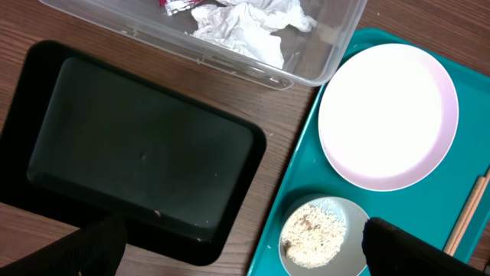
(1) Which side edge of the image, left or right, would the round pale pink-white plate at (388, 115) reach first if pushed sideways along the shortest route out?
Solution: right
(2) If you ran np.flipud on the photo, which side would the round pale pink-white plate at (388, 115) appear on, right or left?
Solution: right
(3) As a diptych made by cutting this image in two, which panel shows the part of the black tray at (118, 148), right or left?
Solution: left
